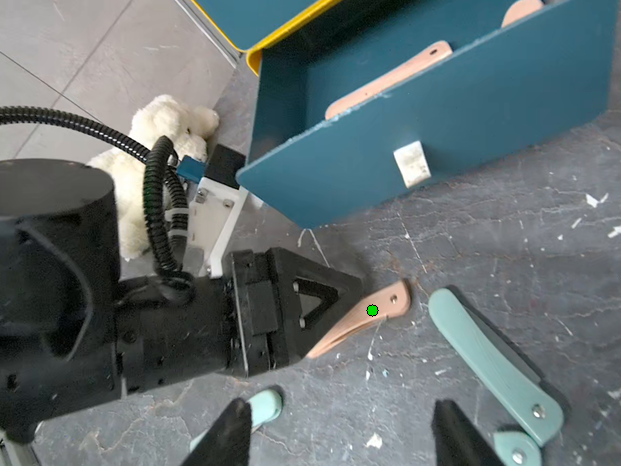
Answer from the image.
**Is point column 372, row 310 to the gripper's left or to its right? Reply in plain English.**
Right, that's it.

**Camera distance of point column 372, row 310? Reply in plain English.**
Looks like 26.5 cm.

